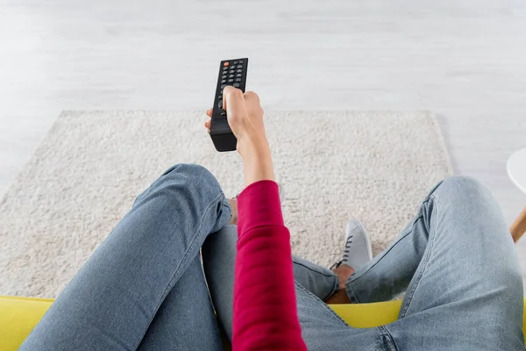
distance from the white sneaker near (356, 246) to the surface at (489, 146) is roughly 0.85 m
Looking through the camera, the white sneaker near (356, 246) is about 2.17 m away.
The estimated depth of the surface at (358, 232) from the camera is 2.21 m.
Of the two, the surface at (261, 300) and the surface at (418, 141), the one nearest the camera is the surface at (261, 300).
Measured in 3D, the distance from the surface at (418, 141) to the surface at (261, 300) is 1.59 m.
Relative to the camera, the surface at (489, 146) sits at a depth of 2.62 m.
